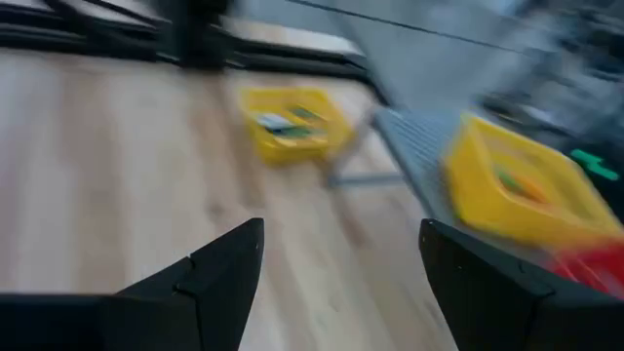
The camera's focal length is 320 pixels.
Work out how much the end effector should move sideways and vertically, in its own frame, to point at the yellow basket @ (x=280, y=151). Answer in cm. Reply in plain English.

To center the yellow basket @ (x=280, y=151) on the tool axis, the gripper moves 5.9 cm left and 7.1 cm down.

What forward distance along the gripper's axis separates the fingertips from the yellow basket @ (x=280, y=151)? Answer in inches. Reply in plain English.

The remaining forward travel before the fingers are even with the yellow basket @ (x=280, y=151) is 13.6 in.

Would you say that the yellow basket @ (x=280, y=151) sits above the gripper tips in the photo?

Yes.

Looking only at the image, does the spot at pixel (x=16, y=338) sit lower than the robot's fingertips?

Yes.

